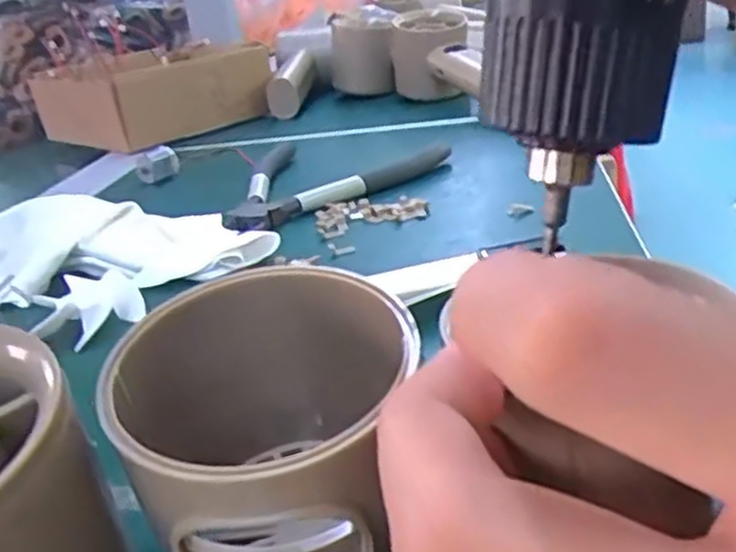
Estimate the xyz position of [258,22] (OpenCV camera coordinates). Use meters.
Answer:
(-0.158, -0.366, 1.111)

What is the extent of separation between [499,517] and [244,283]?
0.090 meters

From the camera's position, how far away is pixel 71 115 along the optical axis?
0.601 metres

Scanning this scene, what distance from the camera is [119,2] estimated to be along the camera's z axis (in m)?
0.794

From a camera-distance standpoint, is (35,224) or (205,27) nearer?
(35,224)

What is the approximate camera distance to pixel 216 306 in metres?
0.165

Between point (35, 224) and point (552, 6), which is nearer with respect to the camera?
point (552, 6)

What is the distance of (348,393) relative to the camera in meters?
0.185

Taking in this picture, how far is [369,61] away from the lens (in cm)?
64.0

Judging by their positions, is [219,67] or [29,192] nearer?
[219,67]

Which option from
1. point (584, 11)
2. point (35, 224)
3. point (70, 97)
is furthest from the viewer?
point (70, 97)

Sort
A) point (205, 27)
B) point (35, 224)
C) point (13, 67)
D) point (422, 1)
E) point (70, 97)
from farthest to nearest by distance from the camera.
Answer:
point (205, 27) → point (422, 1) → point (13, 67) → point (70, 97) → point (35, 224)

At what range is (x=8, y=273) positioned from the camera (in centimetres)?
33.6

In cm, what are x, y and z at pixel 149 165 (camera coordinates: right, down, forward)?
(-13.5, -6.9, 47.6)

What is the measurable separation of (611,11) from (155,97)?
0.488 m

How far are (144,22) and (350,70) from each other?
277 millimetres

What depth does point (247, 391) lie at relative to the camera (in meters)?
0.179

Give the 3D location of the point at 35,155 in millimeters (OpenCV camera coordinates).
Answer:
(-323, -117, 748)

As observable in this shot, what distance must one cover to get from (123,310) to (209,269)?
4.1 cm

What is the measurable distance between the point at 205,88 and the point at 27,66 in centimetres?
24.7

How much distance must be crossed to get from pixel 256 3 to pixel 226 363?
0.991 m

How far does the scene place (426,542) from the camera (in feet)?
0.294

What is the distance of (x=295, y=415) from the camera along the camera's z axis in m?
0.185
